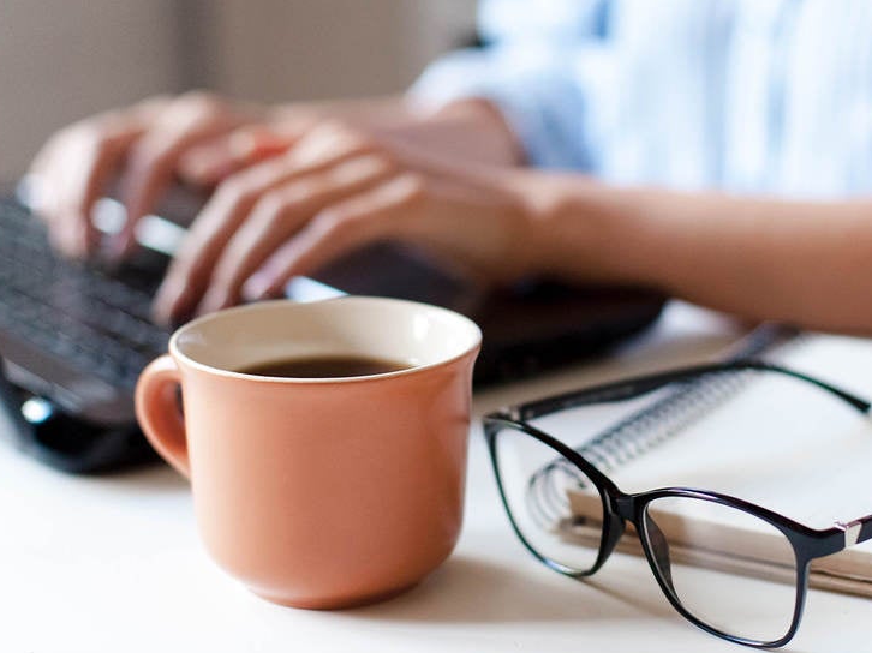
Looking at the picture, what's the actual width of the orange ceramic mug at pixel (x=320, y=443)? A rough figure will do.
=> 3 inches.
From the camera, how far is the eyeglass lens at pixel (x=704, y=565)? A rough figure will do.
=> 27 inches.
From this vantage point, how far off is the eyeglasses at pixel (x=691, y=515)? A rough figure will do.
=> 27 inches.
